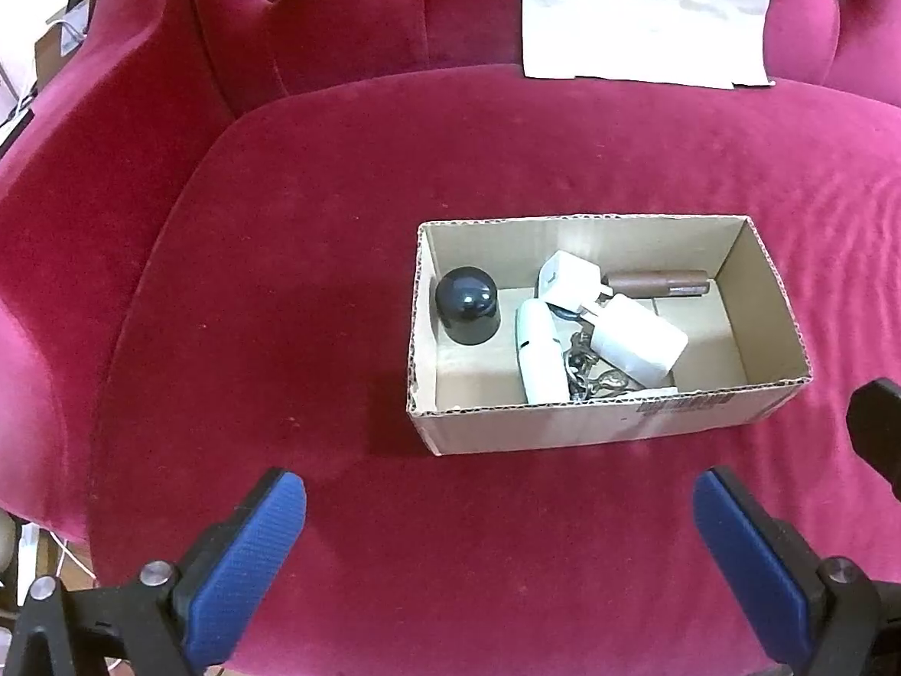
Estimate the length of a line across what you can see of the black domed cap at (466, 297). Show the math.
Real size ≈ 4.9 cm
Endpoints: (461, 267), (474, 344)
Apparent size = √((474 − 461)² + (344 − 267)²) = 78 px
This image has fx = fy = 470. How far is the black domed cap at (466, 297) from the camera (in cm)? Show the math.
Distance from the camera = focal length × real size / apparent size = 470 × 4.9 / 78 = 29.5 cm
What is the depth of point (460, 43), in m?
0.472
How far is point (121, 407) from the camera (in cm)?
29.3
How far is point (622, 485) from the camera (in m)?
0.260
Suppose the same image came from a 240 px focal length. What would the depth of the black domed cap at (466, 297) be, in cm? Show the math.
Distance from the camera = focal length × real size / apparent size = 240 × 4.9 / 78 = 15.1 cm
